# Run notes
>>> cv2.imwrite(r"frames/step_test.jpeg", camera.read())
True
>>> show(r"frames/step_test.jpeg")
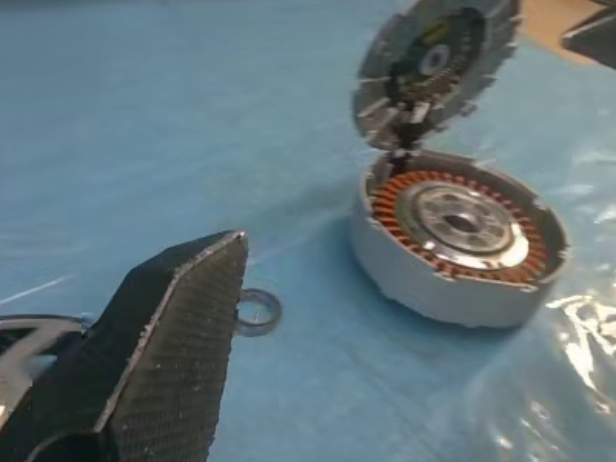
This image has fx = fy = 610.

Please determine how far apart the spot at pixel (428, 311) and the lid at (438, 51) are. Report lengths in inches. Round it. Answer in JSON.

{"answer_in": 4}

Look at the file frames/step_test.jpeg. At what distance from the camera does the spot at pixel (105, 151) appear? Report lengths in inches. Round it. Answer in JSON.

{"answer_in": 12}

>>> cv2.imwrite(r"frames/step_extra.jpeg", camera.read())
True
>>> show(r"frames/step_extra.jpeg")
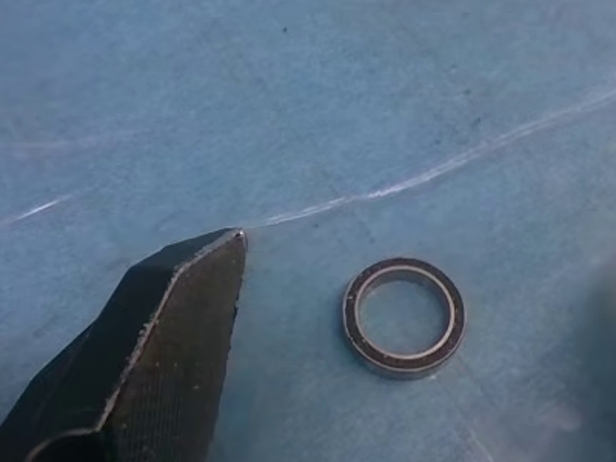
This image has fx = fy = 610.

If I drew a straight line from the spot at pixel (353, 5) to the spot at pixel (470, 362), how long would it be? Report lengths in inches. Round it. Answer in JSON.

{"answer_in": 4}

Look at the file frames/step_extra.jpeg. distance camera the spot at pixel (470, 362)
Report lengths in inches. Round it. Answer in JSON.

{"answer_in": 4}

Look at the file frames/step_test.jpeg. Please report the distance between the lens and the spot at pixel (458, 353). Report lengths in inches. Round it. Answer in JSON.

{"answer_in": 9}

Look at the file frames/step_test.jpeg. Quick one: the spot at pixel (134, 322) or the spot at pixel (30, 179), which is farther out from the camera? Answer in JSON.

{"answer": "spot at pixel (30, 179)"}

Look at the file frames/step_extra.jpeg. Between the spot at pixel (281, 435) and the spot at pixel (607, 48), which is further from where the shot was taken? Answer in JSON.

{"answer": "spot at pixel (607, 48)"}

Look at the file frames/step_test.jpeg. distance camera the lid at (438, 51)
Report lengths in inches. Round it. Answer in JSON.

{"answer_in": 10}

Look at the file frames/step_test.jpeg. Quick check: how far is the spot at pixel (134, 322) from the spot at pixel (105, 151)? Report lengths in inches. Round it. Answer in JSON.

{"answer_in": 9}

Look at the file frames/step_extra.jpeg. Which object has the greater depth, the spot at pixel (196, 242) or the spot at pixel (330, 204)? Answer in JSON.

{"answer": "spot at pixel (330, 204)"}

